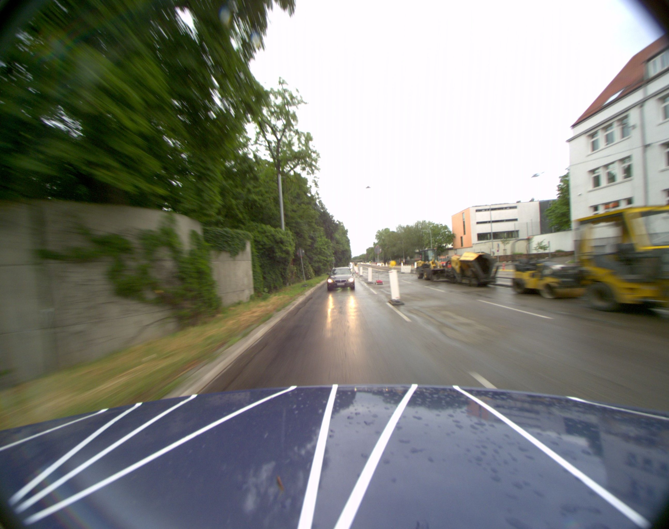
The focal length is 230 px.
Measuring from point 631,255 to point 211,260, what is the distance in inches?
523

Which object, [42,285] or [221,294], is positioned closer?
[42,285]

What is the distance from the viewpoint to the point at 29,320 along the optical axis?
17.6 feet

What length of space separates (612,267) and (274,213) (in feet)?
72.5

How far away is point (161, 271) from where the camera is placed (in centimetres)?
698

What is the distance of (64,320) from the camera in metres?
5.59

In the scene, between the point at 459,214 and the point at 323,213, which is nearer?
the point at 323,213

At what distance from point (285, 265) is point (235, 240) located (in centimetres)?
671

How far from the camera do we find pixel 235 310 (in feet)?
34.6

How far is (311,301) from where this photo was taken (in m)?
11.0

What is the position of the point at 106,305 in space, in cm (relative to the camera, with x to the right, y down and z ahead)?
(-585, 98, 600)

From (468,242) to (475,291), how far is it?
5805cm

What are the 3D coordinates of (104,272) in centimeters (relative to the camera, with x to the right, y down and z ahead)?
(-580, 13, 591)

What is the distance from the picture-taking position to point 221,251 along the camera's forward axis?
427 inches

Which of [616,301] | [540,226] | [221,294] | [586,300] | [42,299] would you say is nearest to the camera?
[42,299]

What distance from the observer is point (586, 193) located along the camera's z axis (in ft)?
81.9

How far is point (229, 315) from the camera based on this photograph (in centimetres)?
891

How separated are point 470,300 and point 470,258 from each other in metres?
4.91

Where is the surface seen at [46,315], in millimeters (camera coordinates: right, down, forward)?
(-6716, 1127, 5462)

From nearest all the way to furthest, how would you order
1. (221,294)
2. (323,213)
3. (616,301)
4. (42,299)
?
(42,299) < (616,301) < (221,294) < (323,213)

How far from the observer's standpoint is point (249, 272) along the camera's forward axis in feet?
42.2

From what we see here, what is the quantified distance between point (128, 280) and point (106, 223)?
5.03ft

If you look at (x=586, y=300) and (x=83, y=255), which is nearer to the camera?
(x=83, y=255)
